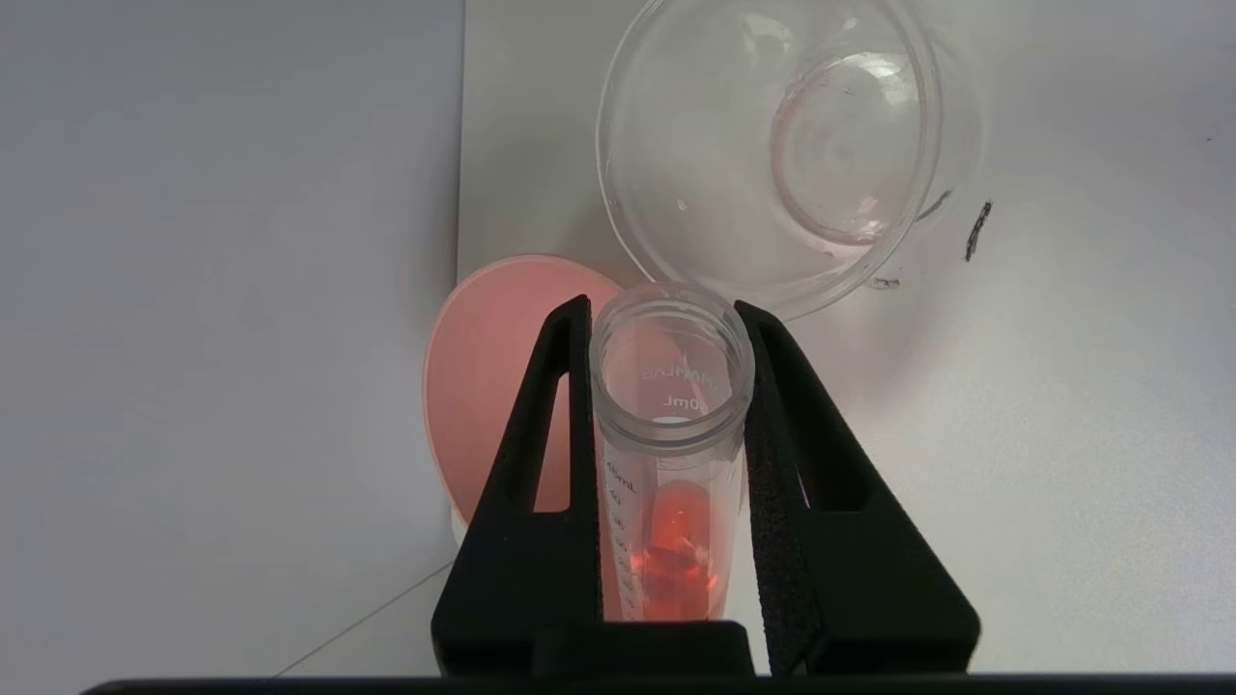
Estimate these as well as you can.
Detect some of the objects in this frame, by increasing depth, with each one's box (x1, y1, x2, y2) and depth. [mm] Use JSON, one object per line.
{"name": "clear glass bowl", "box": [597, 0, 978, 319], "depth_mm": 240}
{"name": "pink bowl", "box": [423, 255, 620, 523], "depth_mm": 279}

